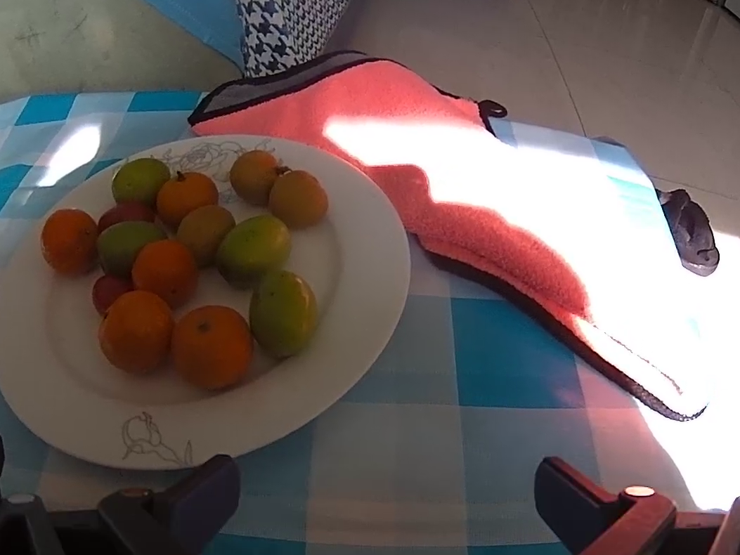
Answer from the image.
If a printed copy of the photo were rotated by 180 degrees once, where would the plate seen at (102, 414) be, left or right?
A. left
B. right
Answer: B
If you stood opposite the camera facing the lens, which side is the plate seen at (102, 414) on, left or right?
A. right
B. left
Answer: A
